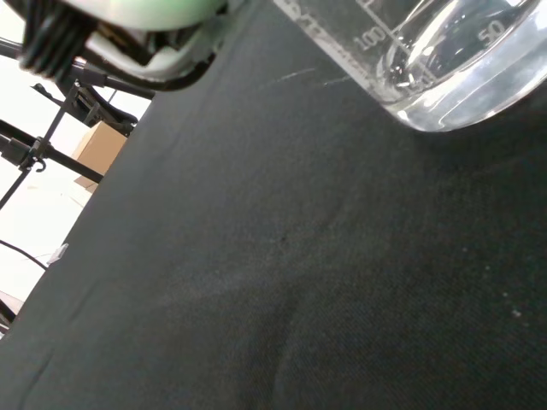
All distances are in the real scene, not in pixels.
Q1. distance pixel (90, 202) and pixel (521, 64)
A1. 0.532m

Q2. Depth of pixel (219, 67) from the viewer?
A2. 0.455m

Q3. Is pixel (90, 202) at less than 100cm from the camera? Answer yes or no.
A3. yes

